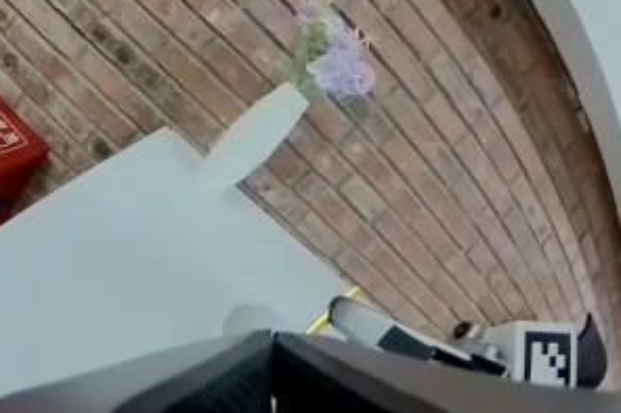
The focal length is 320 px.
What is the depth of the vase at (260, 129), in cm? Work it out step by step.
Physical size ≈ 20.8 cm
Endpoints: (204, 187), (298, 92)
Apparent size = sqrt((298 - 204)^2 + (187 - 92)^2) = 134 px
Distance from the camera = focal length * physical size / apparent size = 320 * 20.8 / 134 = 49.7 cm
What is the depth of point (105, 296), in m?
0.23
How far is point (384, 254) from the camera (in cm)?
70.3
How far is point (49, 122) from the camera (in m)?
0.59
